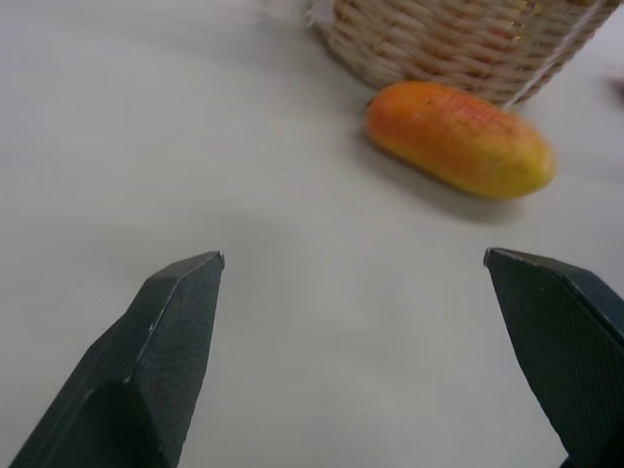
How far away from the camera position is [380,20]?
23.3 cm

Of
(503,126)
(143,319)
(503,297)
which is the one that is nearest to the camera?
(143,319)

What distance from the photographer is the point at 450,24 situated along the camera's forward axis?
0.21m

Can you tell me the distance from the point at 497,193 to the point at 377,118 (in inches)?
3.07

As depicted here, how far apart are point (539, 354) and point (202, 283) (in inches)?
2.87

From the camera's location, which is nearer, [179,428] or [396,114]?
[179,428]

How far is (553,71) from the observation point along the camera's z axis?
238 millimetres

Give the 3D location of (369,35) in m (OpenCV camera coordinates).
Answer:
(0.036, -0.128, 0.243)

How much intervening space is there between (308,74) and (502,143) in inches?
5.00

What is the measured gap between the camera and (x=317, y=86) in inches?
9.64

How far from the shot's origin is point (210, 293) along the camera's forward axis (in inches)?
3.60

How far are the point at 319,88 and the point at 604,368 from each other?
221 millimetres

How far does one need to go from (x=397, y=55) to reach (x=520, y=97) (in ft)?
0.32

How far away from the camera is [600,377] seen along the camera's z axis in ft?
0.20

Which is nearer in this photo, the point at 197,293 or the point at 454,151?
the point at 197,293

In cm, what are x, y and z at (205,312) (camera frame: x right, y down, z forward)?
(-2.4, 1.7, 8.7)

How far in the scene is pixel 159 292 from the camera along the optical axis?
0.229 feet

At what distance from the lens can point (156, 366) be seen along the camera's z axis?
0.06m

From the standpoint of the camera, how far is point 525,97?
265mm

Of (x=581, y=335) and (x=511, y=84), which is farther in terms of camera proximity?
(x=511, y=84)

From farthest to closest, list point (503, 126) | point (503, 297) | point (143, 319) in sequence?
point (503, 126) > point (503, 297) > point (143, 319)

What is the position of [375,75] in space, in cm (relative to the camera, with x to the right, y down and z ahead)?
(4.2, -10.6, 25.4)

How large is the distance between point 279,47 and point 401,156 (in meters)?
0.11
